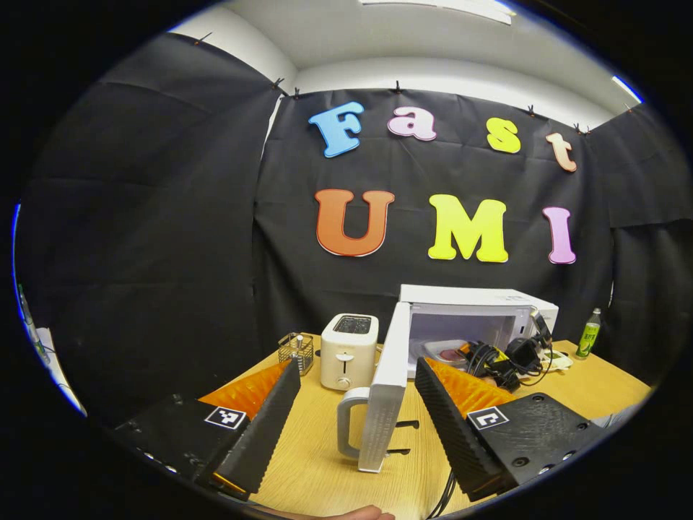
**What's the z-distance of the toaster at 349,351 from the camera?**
It's 17 in away.

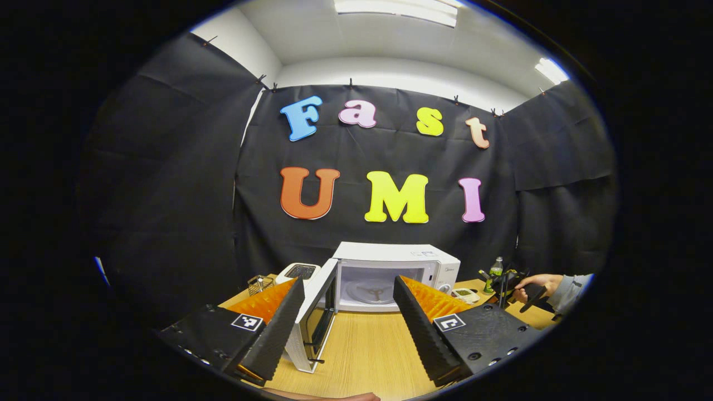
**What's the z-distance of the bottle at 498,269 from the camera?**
It's 20 in away.

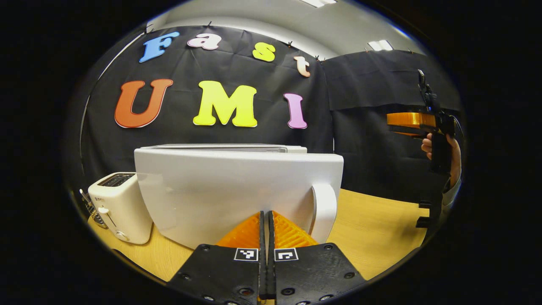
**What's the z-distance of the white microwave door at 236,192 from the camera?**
It's 5 in away.

